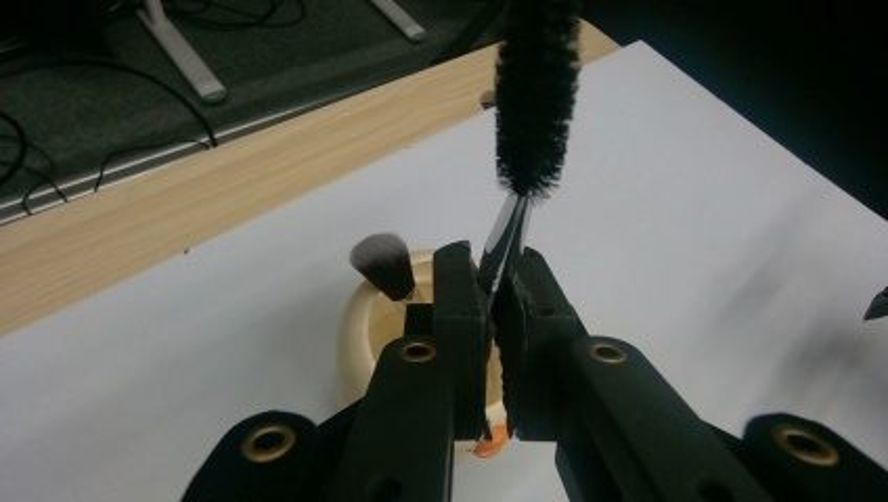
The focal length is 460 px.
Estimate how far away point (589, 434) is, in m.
0.064
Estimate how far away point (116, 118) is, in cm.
115.4
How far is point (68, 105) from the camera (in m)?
1.143
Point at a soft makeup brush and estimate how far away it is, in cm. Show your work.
Location: (380, 256)
Opposite edges: (374, 282), (408, 248)
Size in pixels = sqrt((408 - 374)^2 + (282 - 248)^2) = 48 px
True size ≈ 2.2 cm
Distance from the camera = focal length * true size / size in pixels = 460 * 2.2 / 48 = 21.1 cm
